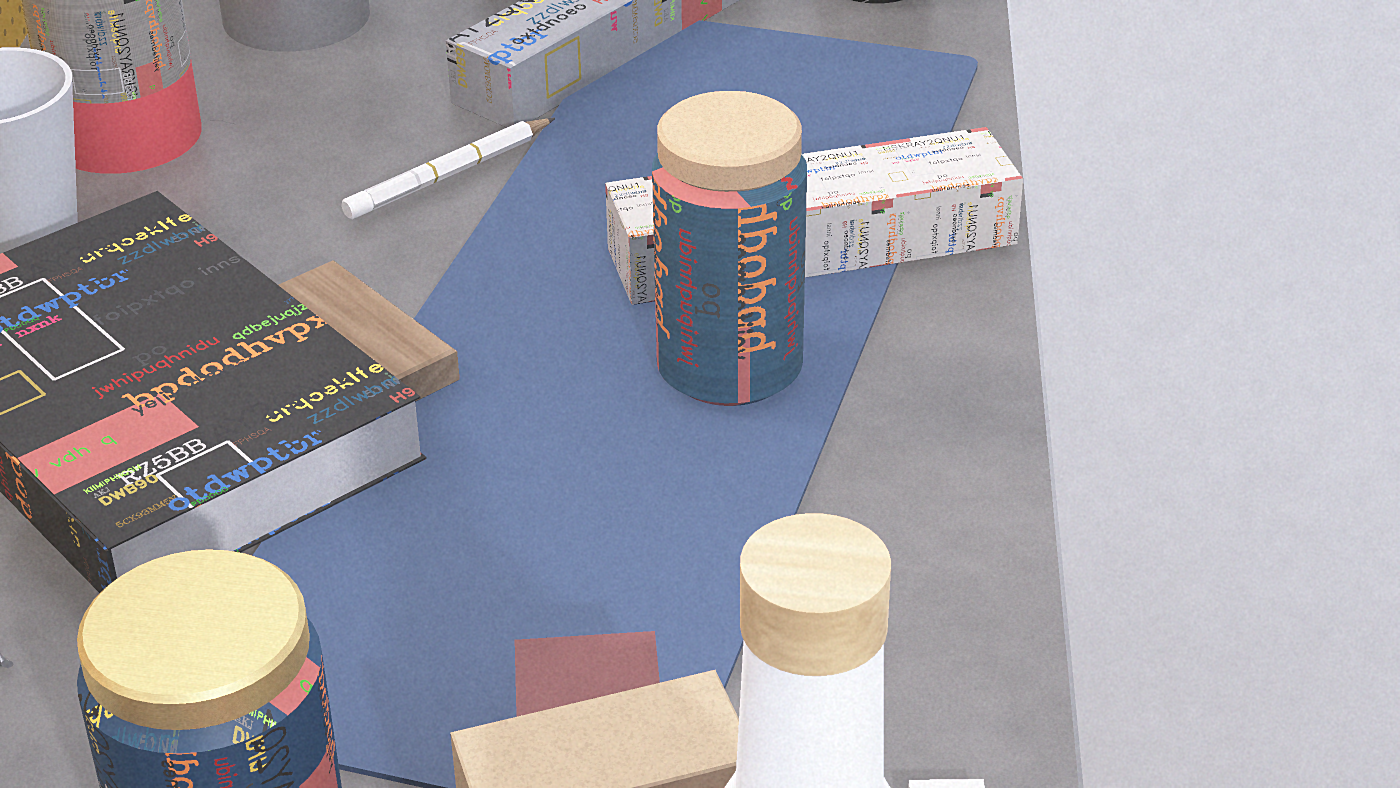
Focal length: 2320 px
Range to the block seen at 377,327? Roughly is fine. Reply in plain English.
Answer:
Its depth is about 101 cm.
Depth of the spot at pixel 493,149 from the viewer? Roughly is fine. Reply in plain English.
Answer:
Estimated at 115 cm.
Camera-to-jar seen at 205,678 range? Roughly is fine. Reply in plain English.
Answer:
Somewhere near 71 cm.
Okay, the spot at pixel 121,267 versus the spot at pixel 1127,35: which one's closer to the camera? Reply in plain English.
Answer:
The nearer one is the spot at pixel 121,267.
